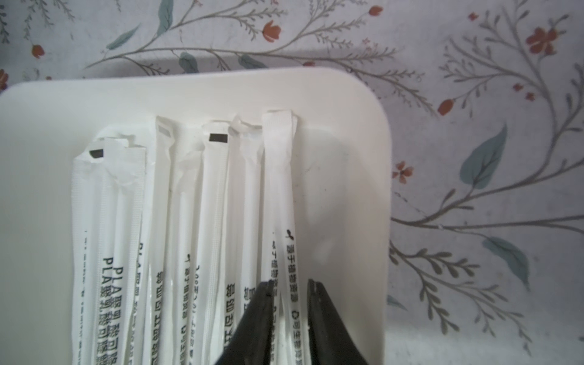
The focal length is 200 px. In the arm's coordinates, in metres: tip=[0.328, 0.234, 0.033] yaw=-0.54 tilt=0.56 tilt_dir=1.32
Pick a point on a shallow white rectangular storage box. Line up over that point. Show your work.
Shallow white rectangular storage box: pixel (341, 146)
Spot straight below the gripper: (294, 284)
Error right in the picture ≈ 0.025 m
Error up in the picture ≈ 0.069 m
Picture right, in the arm's axes = (cos(yaw), sin(yaw)) = (cos(-0.54), sin(-0.54)) = (0.858, -0.514)
Picture up, in the arm's axes = (-sin(yaw), cos(yaw)) = (0.514, 0.858)
Move = error right × picture right + error up × picture up = 0.025 × (0.858, -0.514) + 0.069 × (0.514, 0.858) = (0.057, 0.046) m
New position = tip + move = (0.328, 0.234) + (0.057, 0.046) = (0.385, 0.280) m
Length of the move = √(0.057² + 0.046²) = 0.073 m
Lined up before the move (within 0.02 m)? 0.073 ≥ 0.02, so no
